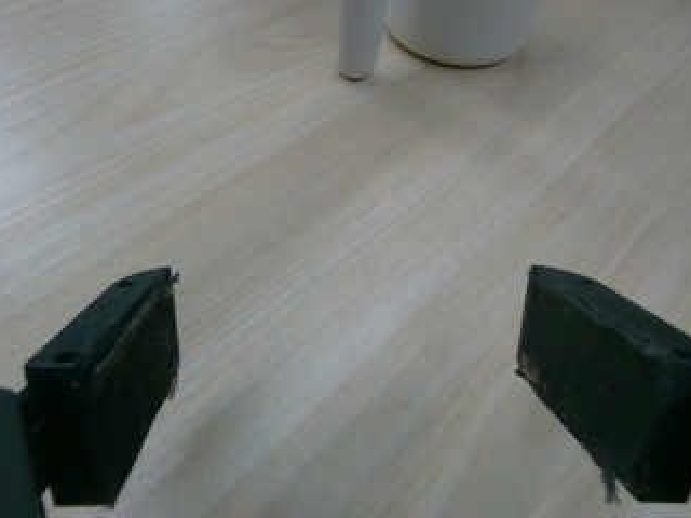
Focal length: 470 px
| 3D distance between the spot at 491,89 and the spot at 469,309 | 4.7 inches. |
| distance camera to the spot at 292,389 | 4.8 inches. |
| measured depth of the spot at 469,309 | 5.7 inches. |
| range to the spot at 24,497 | 1.8 inches. |
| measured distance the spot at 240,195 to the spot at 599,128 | 6.0 inches. |
